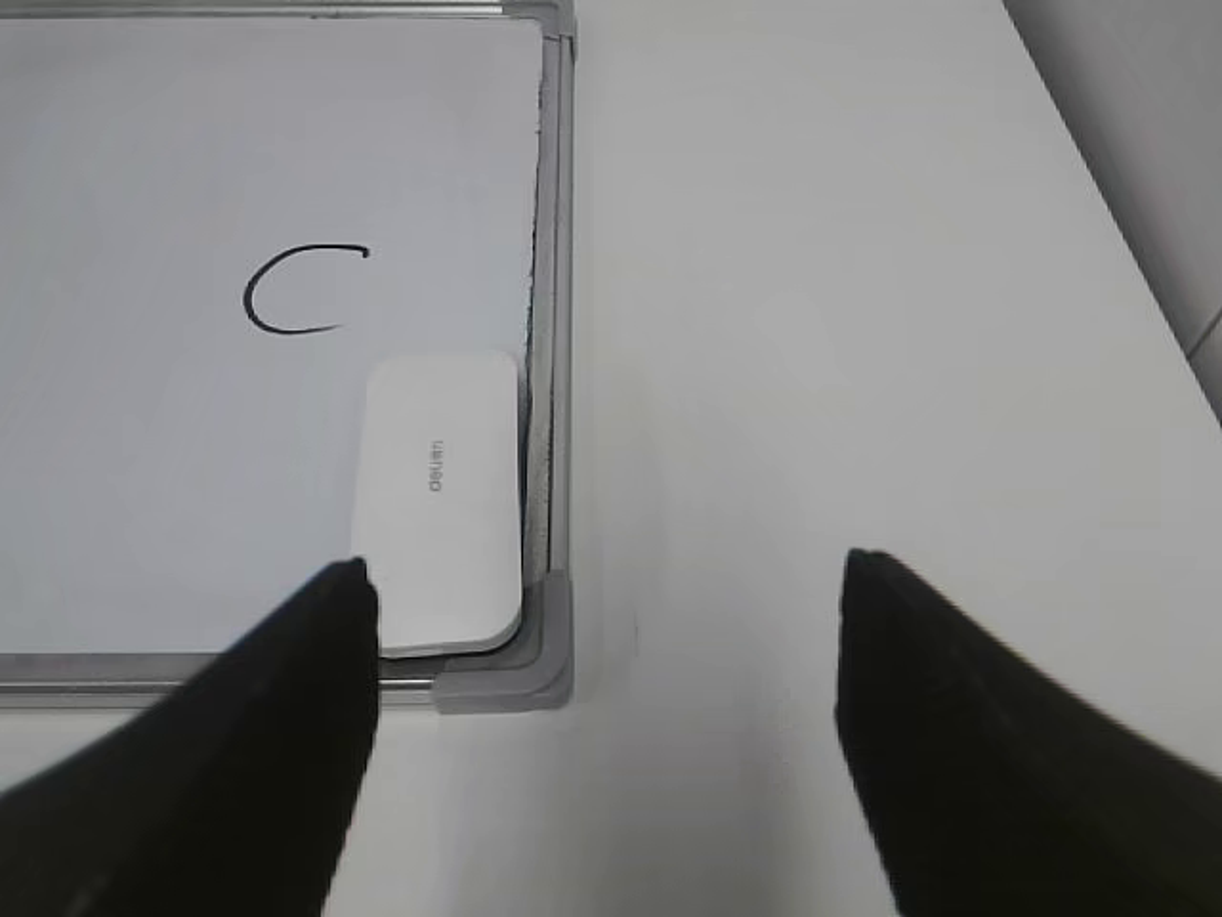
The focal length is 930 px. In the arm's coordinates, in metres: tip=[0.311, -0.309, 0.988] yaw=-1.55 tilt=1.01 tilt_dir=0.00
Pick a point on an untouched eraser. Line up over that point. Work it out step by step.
Untouched eraser: at (434, 520)
Going straight down, the gripper lands at: (572, 873)
Offset right in the image ≈ -0.053 m
Offset up in the image ≈ 0.117 m
Image right, in the arm's axes = (cos(yaw), sin(yaw)) = (cos(-1.55), sin(-1.55)) = (0.021, -1.000)
Image up, in the arm's axes = (-sin(yaw), cos(yaw)) = (1.000, 0.021)
Move = offset right × image right + offset up × image up = -0.053 × (0.021, -1.000) + 0.117 × (1.000, 0.021) = (0.116, 0.055) m
Target = tip + move = (0.311, -0.309) + (0.116, 0.055) = (0.427, -0.254) m
Length of the move = √(0.116² + 0.055²) = 0.128 m
Lined up before the move (within 0.02 m)? 0.128 ≥ 0.02, so no
